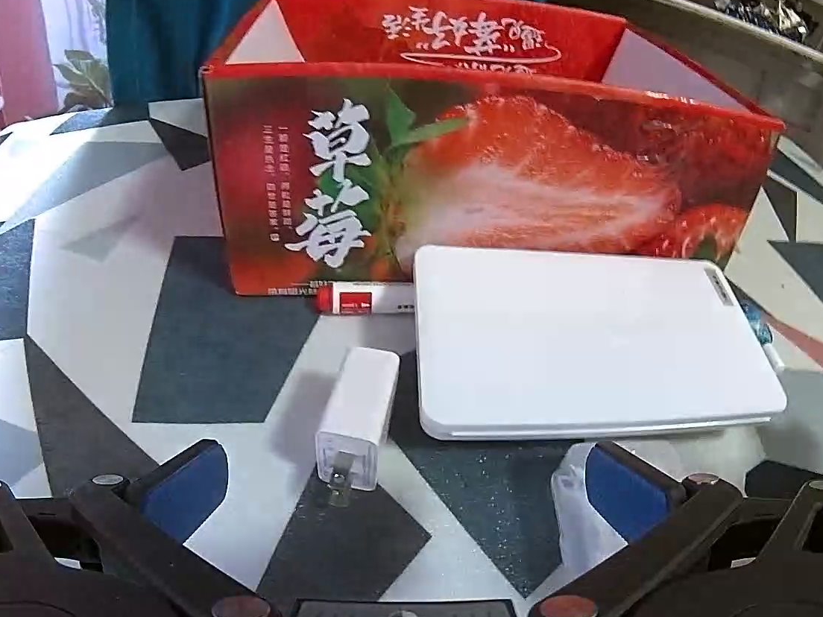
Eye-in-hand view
Prompt: Imagine wiping the image blank with a sideways stroke beginning at the right border. Does the flat white case seen at (586, 340) vanish ahead of the centre point?
Response: Yes.

Prompt: Would the flat white case seen at (586, 340) get closer to the centre if the camera's view shifted right?
Response: Yes.

